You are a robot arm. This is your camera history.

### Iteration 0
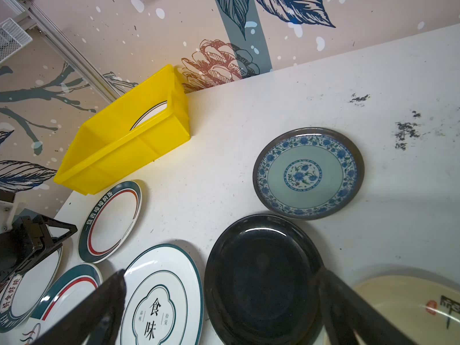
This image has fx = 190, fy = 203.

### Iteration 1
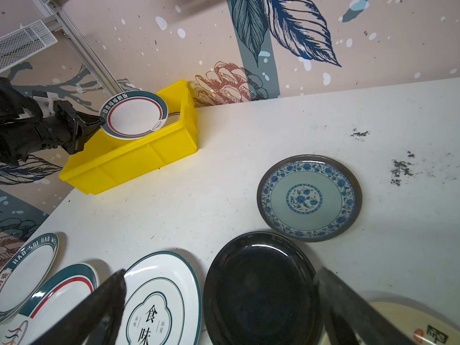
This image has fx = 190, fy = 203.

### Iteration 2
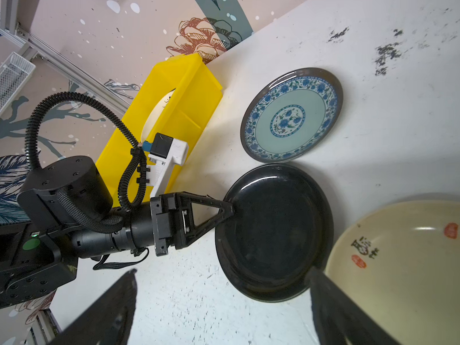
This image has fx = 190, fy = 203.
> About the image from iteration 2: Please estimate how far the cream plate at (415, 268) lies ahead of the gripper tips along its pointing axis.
The axial distance from the jaws to the cream plate at (415, 268) is 4.5 centimeters.
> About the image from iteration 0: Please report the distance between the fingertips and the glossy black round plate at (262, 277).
Distance from the fingertips to the glossy black round plate at (262, 277): 17.5 centimeters.
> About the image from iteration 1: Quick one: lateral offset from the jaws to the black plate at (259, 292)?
The arm's lateral step to align the jaws with the black plate at (259, 292) is 4.7 centimeters right.
